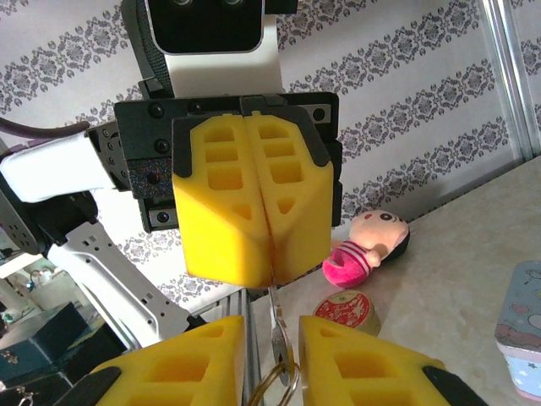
camera depth of pixel column 80, row 35: 621 millimetres.
distance from camera to pixel column 450, row 339: 427 millimetres.
viewer distance to pixel column 368, row 267: 585 millimetres.
farther from camera (pixel column 353, row 150 vs pixel column 48, row 237): Pixel column 353, row 150.
pixel column 80, row 35 to pixel column 57, row 292 dist: 871 millimetres.
pixel column 494, row 233 z distance from camera: 563 millimetres.
estimated depth of pixel column 57, row 292: 1120 millimetres.
Euclidean distance pixel column 494, row 233 to pixel column 353, row 150: 315 millimetres.
